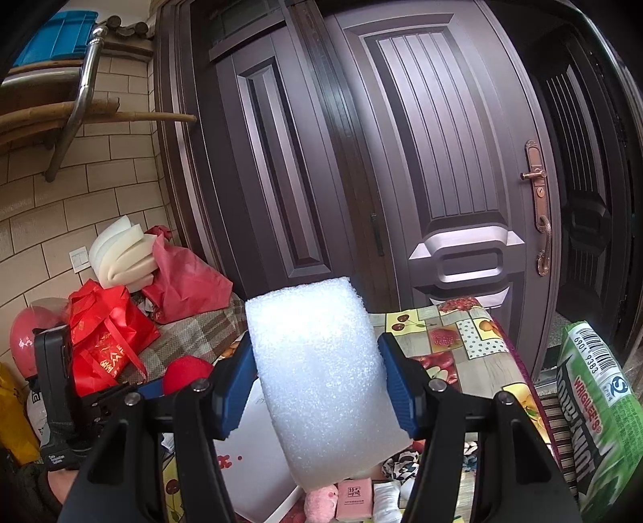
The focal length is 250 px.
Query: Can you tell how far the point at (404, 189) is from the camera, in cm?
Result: ~86.1 cm.
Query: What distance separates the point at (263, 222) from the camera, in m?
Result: ~1.093 m.
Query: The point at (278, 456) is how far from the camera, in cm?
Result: ~35.6 cm.
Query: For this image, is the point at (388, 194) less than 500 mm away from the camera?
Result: No.
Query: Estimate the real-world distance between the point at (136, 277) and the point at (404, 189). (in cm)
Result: ~102.8 cm.
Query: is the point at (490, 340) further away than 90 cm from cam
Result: No.
